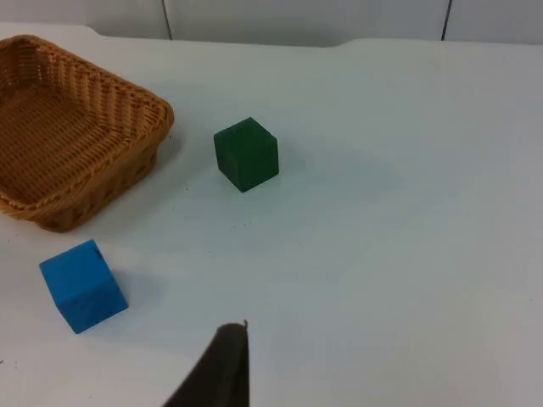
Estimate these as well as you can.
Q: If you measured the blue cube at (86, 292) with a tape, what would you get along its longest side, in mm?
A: 66 mm
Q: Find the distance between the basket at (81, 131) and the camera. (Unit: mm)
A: 611 mm
